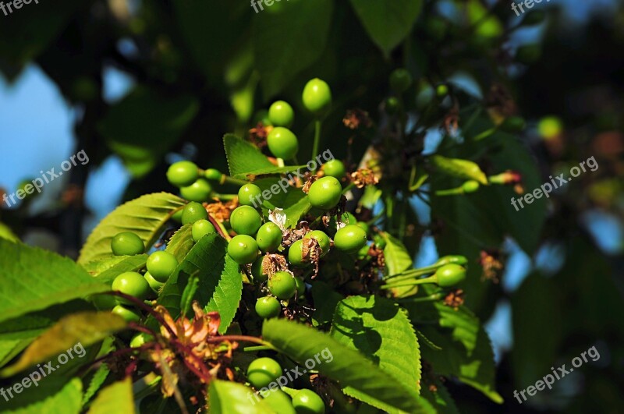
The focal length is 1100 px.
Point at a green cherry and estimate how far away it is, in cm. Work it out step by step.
Location: (131, 286)
Endpoints: (112, 282), (150, 290)
Span in the image = √((150 − 112)² + (290 − 282)²) = 39 px
True span ≈ 1.1 cm
Depth = focal length × true span / span in the image = 1100 × 1.1 / 39 = 31.0 cm
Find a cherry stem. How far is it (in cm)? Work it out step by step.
Location: (145, 309)
Endpoints: (112, 291), (175, 335)
Span in the image = √((175 − 112)² + (335 − 291)²) = 77 px
True span ≈ 2.1 cm
Depth = focal length × true span / span in the image = 1100 × 2.1 / 77 = 30.0 cm
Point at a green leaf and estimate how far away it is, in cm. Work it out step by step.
Location: (131, 221)
Endpoints: (78, 257), (179, 197)
Span in the image = √((179 − 78)² + (257 − 197)²) = 117 px
True span ≈ 4.1 cm
Depth = focal length × true span / span in the image = 1100 × 4.1 / 117 = 38.5 cm
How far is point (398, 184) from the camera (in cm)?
40.8
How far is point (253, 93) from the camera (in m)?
0.49
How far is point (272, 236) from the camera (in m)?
0.31
